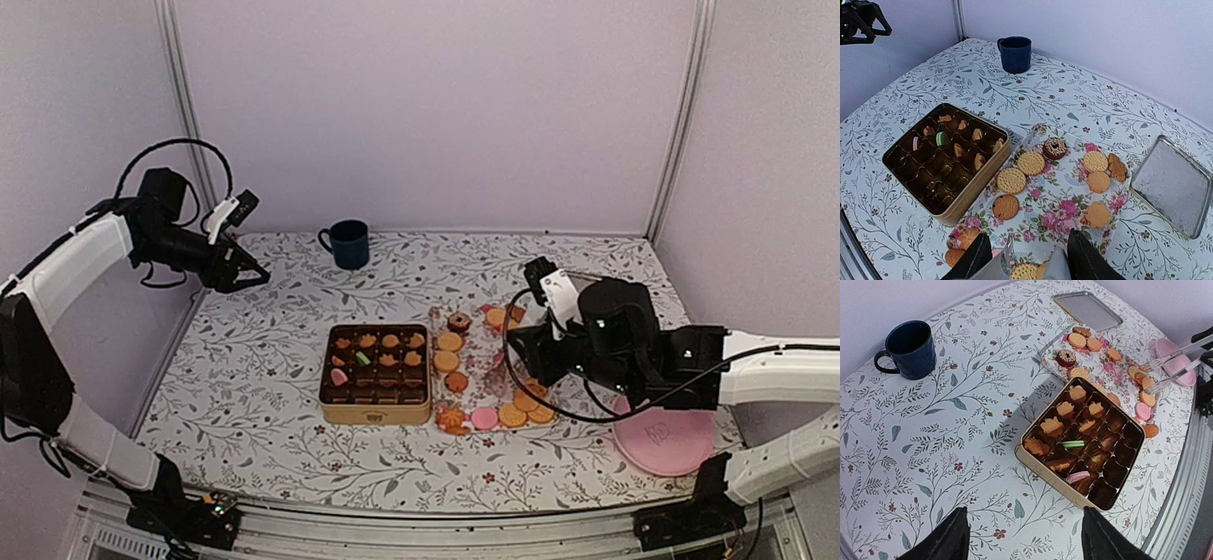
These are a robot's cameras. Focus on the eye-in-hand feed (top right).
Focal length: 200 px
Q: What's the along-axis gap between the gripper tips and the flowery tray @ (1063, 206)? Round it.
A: 16 cm
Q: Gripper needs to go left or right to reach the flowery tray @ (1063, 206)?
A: right
